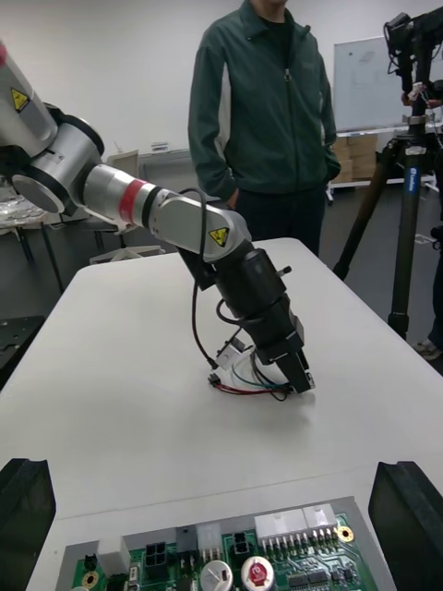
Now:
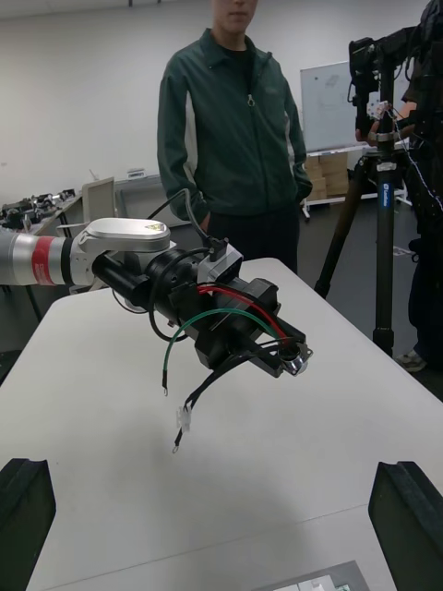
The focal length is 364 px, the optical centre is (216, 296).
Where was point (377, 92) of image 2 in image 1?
[413, 73]
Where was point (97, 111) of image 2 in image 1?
[124, 81]
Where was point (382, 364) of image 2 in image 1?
[394, 344]
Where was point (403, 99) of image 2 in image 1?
[439, 81]
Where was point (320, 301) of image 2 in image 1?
[339, 283]
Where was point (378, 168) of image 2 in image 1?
[407, 152]
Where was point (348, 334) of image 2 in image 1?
[363, 315]
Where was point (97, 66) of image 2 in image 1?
[125, 34]
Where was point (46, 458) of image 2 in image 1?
[75, 409]
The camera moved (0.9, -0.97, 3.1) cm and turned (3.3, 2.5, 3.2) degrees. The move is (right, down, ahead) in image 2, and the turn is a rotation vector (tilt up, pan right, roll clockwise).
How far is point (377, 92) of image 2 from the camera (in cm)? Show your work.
Match in image 1: (413, 73)
Lens distortion: small
Without the rotation = (413, 73) rotated by (-3.3, -2.5, -3.2) degrees = (376, 96)
Disparity in y = 96 - 92 = 4 px, too small to triangulate
Estimated depth ≈ 89.7 cm
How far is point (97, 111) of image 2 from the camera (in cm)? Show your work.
Match in image 1: (124, 81)
Lens distortion: small
Without the rotation = (124, 81) rotated by (-3.3, -2.5, -3.2) degrees = (99, 112)
Disparity in x = 99 - 97 = 2 px, too small to triangulate
Estimated depth ≈ 418.9 cm
